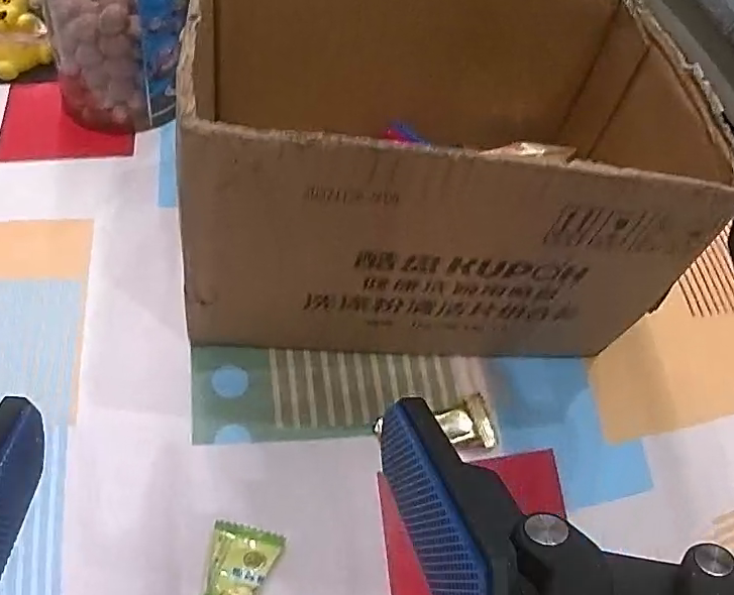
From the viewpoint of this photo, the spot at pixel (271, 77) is 33.1 cm away.
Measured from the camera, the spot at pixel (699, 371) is 36.3 cm away.
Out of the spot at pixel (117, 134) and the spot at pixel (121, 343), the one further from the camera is the spot at pixel (117, 134).
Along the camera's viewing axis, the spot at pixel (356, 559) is 26.5 cm out.
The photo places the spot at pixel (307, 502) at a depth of 27.4 cm.
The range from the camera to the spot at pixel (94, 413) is 27.2 cm.
